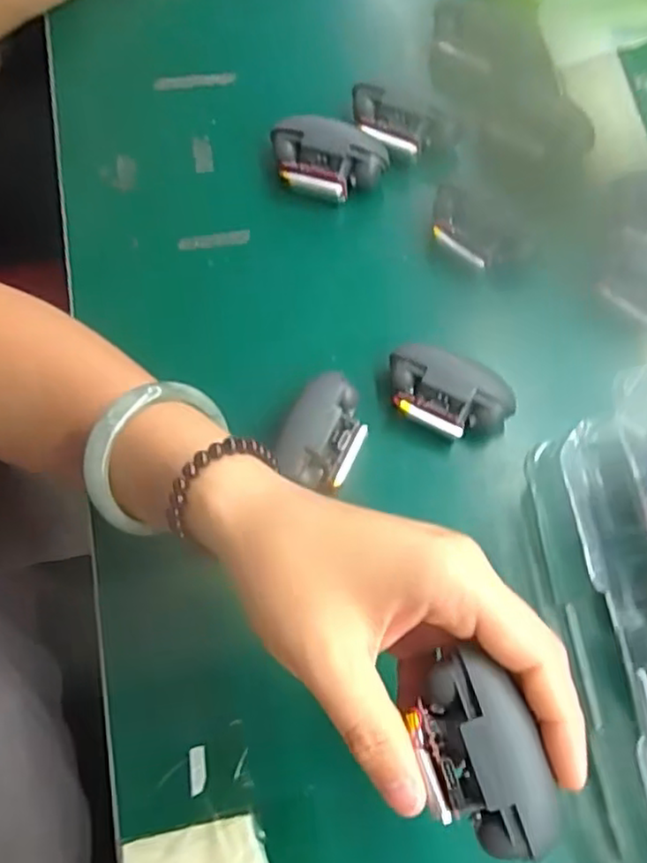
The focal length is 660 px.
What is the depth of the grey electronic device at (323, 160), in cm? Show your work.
Opposite edges: (273, 159), (390, 159)
Real size ≈ 6.5 cm
Size in the image = 390 − 273 = 117 px
Depth = focal length × real size ÷ size in the image = 660 × 6.5 ÷ 117 = 36.7 cm
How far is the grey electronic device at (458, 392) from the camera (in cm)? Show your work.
Opposite edges: (389, 354), (514, 414)
Real size ≈ 6.9 cm
Size in the image = √((514 − 389)² + (414 − 354)²) = 139 px
Depth = focal length × real size ÷ size in the image = 660 × 6.9 ÷ 139 = 32.8 cm
